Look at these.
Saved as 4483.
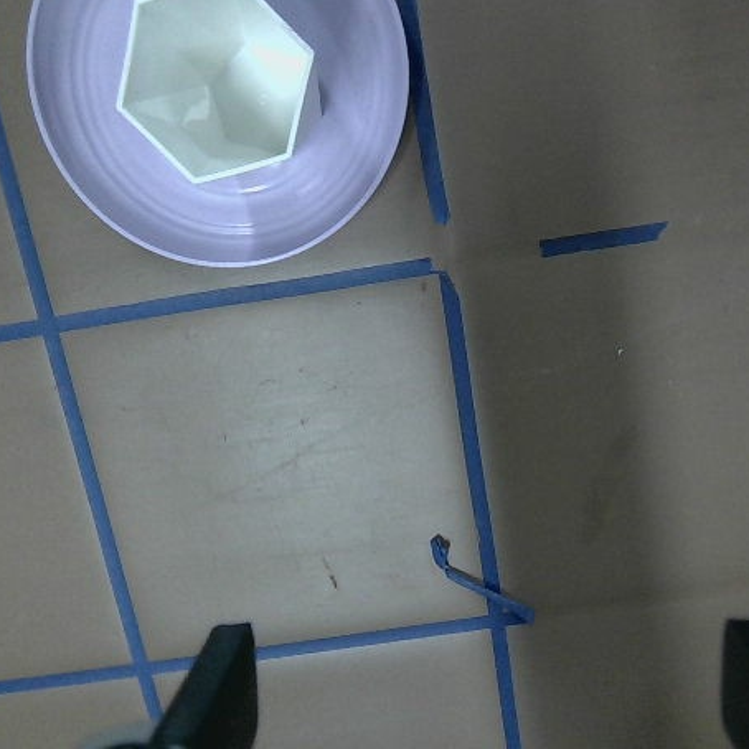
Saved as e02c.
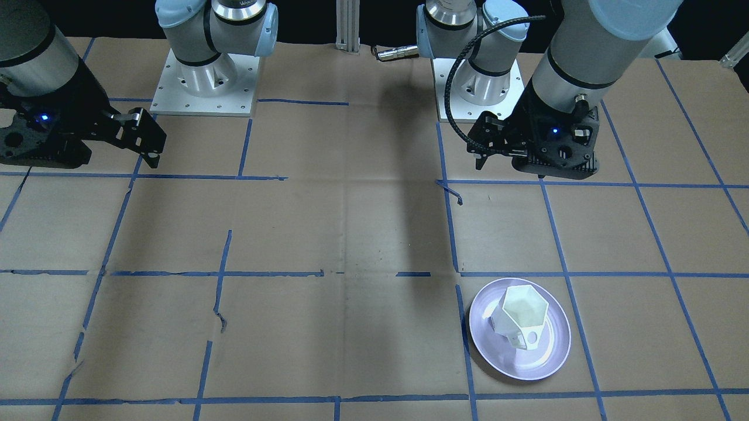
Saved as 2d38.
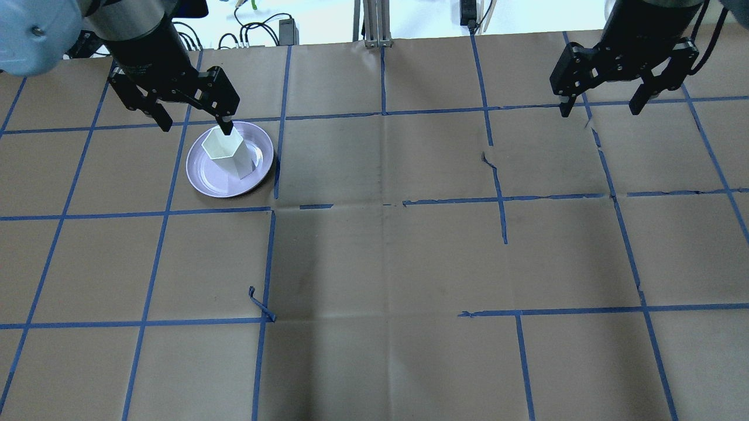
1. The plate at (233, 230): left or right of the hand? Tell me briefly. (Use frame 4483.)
I'm going with left.
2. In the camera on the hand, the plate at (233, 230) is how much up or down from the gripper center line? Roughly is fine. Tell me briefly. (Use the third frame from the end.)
You need 4 inches up.
